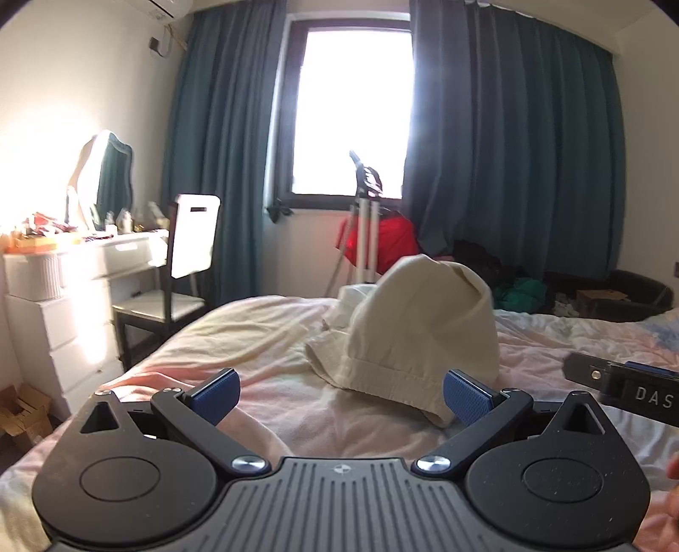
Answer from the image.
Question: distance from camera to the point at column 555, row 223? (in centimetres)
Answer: About 153.3 cm.

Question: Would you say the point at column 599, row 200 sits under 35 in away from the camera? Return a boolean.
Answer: False

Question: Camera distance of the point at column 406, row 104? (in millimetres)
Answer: About 1522 mm.

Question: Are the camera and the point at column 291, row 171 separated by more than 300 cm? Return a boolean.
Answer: False

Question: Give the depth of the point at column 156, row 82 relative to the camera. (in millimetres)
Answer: About 1315 mm.

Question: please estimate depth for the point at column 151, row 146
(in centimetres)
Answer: About 151.0 cm.

